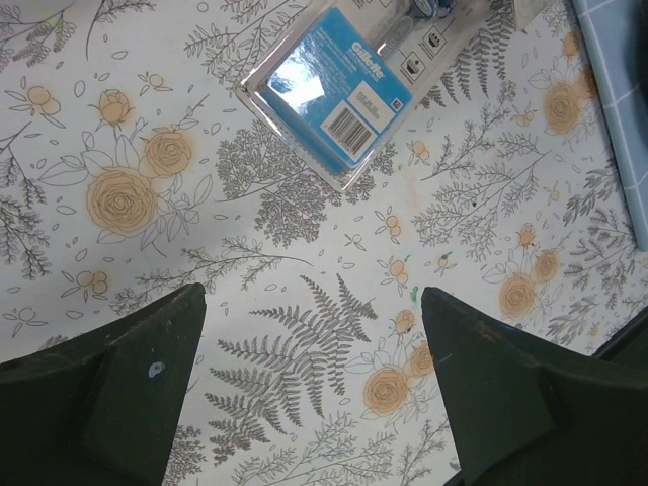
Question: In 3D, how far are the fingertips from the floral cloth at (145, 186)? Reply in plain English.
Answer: From the fingertips, the distance to the floral cloth at (145, 186) comes to 0.151 m.

